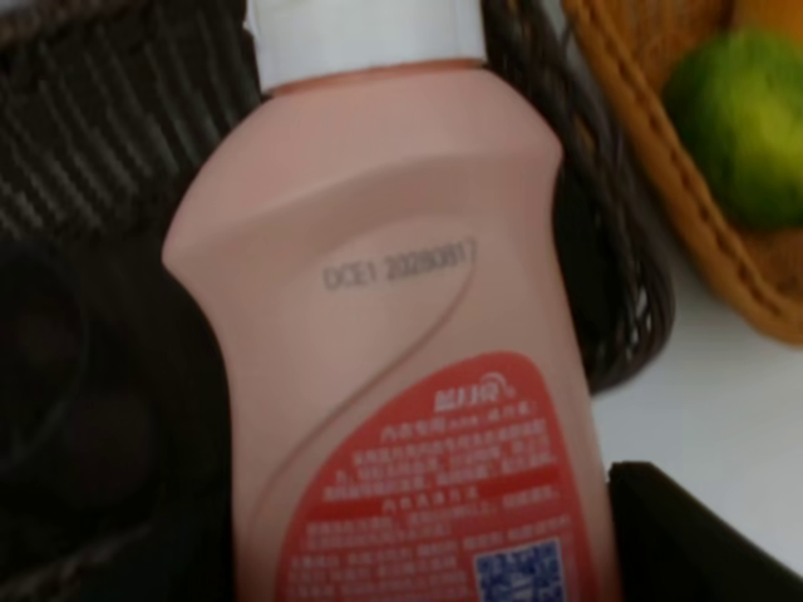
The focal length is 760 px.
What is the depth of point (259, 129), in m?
0.09
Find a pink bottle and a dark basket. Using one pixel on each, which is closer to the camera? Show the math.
Pink bottle: pixel (360, 241), depth ≈ 8.4 cm
Dark basket: pixel (123, 93), depth ≈ 29.9 cm
Depths: 8.4 < 29.9
Closer: pink bottle
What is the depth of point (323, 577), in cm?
9.4
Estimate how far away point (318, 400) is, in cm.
8.9
